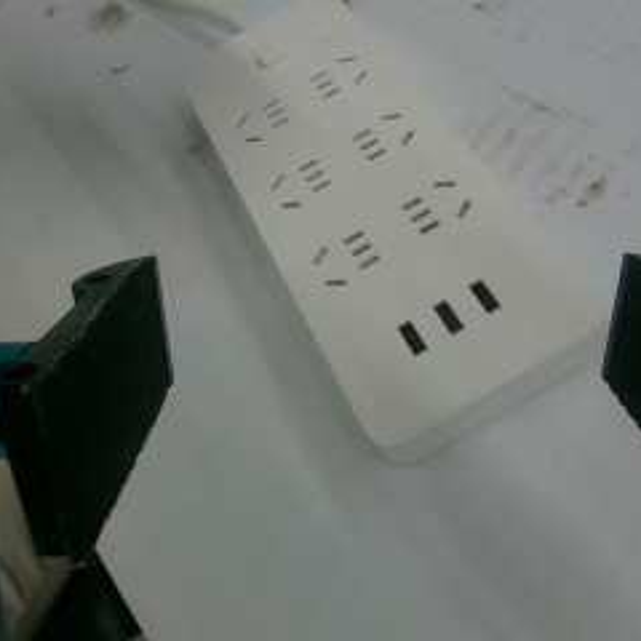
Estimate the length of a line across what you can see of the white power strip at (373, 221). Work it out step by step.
Real size ≈ 8.6 cm
Opposite edges: (281, 274), (480, 160)
Size in the image = sqrt((480 - 281)^2 + (274 - 160)^2) = 229 px
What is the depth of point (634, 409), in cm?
10.5
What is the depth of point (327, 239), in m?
0.221
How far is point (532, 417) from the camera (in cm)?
20.4
